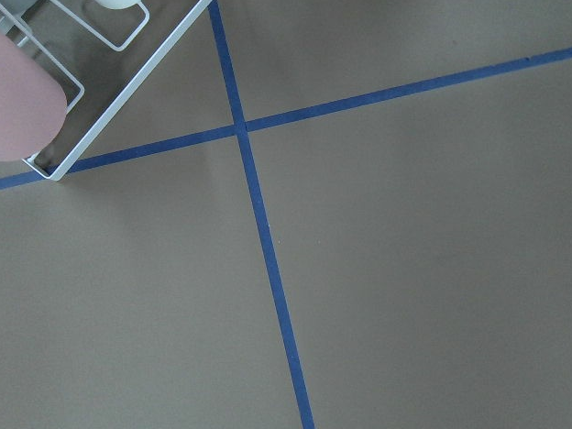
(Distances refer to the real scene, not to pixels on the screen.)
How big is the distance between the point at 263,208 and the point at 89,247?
161mm

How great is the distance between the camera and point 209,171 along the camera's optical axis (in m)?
0.39

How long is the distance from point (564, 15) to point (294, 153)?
11.13 inches

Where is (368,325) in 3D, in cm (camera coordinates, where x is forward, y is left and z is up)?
(37.9, -7.3, -9.9)

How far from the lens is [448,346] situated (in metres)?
0.38

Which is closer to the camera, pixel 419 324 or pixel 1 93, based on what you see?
pixel 1 93

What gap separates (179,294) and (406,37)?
0.31m

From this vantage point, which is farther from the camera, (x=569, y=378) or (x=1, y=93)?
(x=569, y=378)

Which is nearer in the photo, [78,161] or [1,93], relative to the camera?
[1,93]

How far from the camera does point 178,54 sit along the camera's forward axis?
396 mm

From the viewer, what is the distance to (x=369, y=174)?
0.39 metres

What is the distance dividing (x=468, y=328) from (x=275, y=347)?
0.566 feet

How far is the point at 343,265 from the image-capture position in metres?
0.38

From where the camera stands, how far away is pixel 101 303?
38.0 cm

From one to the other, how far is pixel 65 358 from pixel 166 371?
91mm

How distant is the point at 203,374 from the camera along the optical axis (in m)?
0.38

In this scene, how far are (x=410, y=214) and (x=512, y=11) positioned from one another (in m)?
0.21

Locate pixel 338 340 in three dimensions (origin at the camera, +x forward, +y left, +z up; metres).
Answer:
(0.378, -0.047, -0.112)

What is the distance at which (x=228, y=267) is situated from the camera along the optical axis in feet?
1.25

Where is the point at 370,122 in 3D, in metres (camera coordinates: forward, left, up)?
(0.391, -0.077, 0.084)

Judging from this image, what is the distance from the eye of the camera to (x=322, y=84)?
0.39 metres
